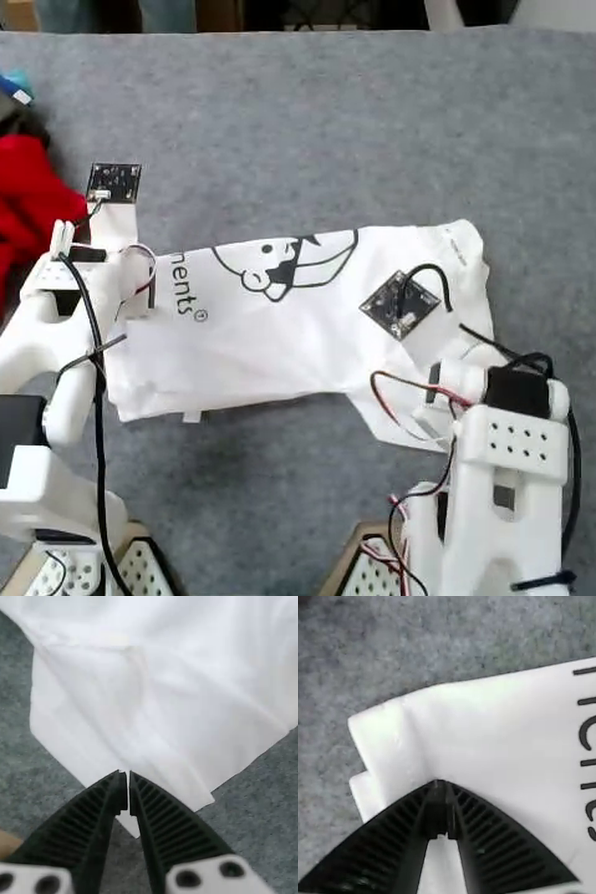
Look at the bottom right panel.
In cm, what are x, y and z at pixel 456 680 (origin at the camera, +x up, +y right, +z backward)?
(2.0, 0.3, -11.6)

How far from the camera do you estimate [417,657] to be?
115 millimetres

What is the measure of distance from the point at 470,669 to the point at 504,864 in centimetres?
5.9

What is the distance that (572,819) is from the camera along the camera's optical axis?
119 mm

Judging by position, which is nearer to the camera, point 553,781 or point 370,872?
point 370,872

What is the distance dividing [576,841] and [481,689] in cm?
5.8

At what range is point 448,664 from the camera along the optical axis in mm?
115

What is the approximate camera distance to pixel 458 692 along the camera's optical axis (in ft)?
0.376

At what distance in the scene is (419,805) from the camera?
0.111 m

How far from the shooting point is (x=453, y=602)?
0.366ft

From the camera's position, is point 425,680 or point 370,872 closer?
point 370,872

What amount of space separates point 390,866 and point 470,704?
0.172 ft

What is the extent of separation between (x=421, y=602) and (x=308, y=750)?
60 mm

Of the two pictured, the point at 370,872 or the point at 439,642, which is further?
the point at 439,642

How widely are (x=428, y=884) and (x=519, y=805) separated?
40 millimetres

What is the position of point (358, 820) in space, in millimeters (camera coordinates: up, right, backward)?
(-25, -30, -126)

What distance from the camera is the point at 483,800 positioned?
11.1cm

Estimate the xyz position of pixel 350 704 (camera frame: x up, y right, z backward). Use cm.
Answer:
(1.3, -3.1, -11.9)

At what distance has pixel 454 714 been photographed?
115mm

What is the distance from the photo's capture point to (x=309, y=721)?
121 millimetres

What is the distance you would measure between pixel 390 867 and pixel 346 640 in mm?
70
